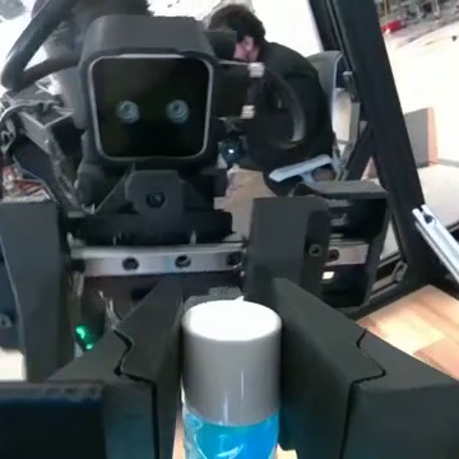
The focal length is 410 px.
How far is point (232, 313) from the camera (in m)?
0.09
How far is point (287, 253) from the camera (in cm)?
14.4
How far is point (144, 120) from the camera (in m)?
0.16
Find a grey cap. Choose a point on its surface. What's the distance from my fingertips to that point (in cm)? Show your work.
Where the fingertips would meet: pixel (227, 305), depth ~ 11.0 cm
Grey cap: pixel (232, 327), depth ~ 8.5 cm
Ahead = object depth - fingertip depth = 8.5 - 11.0 = -2.5 cm
Right of the fingertips ~ -0.1 cm
Down from the fingertips ~ 0.0 cm
Straight-line distance = sqrt(ahead**2 + right**2 + down**2) = sqrt((-2.5)**2 + (-0.1)**2 + 0.0**2) = 2.5 cm
